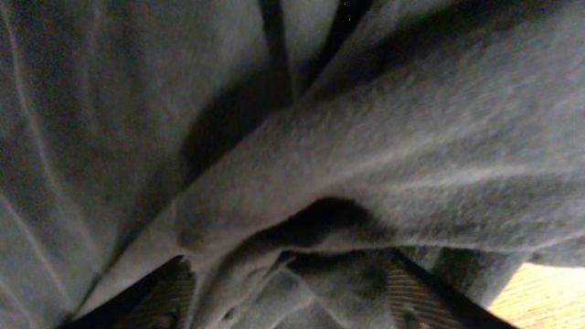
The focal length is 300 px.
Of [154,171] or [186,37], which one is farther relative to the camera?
[154,171]

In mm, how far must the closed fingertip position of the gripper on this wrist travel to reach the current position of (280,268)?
15

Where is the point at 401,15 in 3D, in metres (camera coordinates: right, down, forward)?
(0.024, -0.031, 0.063)

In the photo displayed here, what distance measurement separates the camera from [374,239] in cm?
8.9

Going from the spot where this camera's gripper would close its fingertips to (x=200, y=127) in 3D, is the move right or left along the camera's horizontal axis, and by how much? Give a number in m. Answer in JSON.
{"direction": "left", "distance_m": 0.030}

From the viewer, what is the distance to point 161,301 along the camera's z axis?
73mm

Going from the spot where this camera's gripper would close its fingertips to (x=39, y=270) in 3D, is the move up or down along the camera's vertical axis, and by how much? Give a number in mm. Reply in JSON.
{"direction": "down", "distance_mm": 26}

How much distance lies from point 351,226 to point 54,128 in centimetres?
11.8

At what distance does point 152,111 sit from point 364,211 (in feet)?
0.257

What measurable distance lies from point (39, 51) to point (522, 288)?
18.9cm

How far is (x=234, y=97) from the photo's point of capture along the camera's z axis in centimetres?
9.3

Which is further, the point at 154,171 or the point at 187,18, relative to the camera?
the point at 154,171

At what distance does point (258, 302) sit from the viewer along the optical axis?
0.386 feet

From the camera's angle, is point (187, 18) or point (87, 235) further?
point (87, 235)

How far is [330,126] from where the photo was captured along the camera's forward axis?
0.069m

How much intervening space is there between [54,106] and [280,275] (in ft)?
0.347

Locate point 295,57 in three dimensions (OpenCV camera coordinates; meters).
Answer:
(0.002, -0.028, 0.077)

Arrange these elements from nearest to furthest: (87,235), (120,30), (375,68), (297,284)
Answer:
(375,68), (120,30), (297,284), (87,235)

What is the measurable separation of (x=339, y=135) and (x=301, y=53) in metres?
0.025

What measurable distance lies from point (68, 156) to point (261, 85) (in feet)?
0.299

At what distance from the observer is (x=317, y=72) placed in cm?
7.7

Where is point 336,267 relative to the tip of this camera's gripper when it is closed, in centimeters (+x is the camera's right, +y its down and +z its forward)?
(1.7, 0.2, 1.0)

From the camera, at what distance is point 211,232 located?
9.9 centimetres

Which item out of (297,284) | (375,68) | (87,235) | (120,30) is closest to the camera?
(375,68)

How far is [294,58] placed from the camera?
3.03 inches

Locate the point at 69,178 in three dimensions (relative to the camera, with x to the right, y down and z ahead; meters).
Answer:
(-0.095, 0.007, 0.127)

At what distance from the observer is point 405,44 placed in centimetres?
6.3
